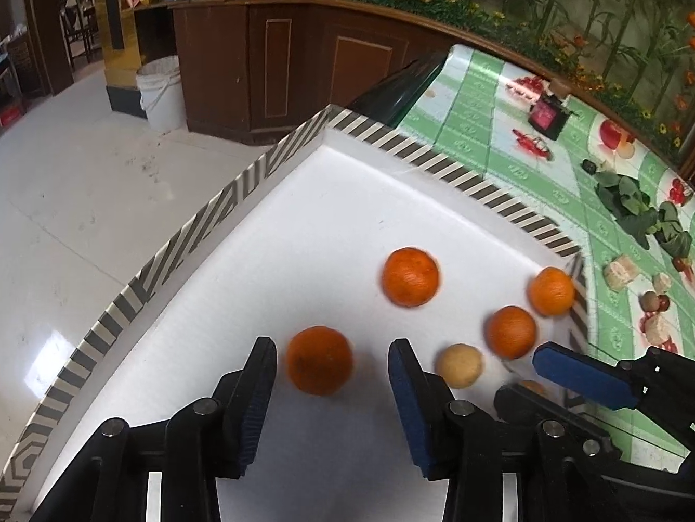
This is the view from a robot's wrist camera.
**Which would more easily pass through a narrow gap, the white bucket located at (157, 80) or the brown round fruit located at (318, 355)?**
the brown round fruit

**Starting from the centre of the picture, which direction leads toward the white bucket located at (157, 80), left or right?**
left

**Is the white bucket located at (157, 80) closest to the right or left edge of the photo?**
left

**Suppose the length of the brown round fruit located at (318, 355) minus the length of the white bucket located at (157, 80) came out below zero. Must something have gone wrong?**
no

